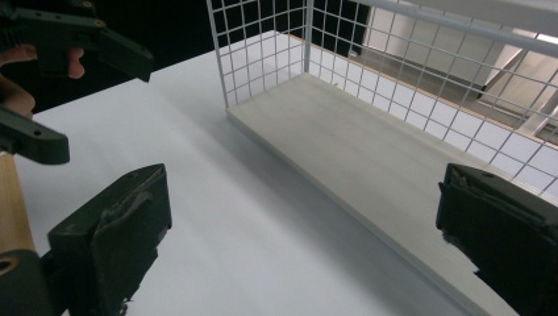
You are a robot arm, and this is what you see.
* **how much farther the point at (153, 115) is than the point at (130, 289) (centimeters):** 34.4
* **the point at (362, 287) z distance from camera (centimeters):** 23.4
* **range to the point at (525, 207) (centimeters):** 6.5
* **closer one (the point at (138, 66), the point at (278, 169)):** point at (138, 66)
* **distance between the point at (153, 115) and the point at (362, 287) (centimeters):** 35.1
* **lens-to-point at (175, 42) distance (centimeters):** 86.2
